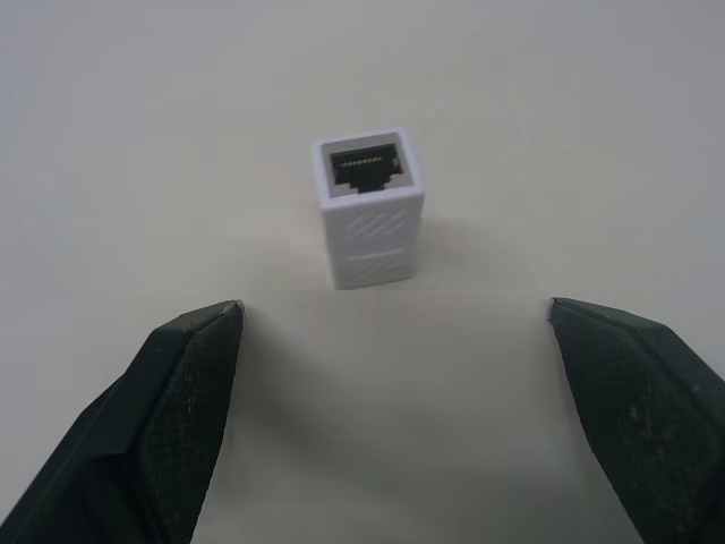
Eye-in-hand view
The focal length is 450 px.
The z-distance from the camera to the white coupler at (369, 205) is 3.2 inches.
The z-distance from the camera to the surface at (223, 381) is 3.3 inches.
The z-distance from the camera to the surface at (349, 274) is 4.0 inches.
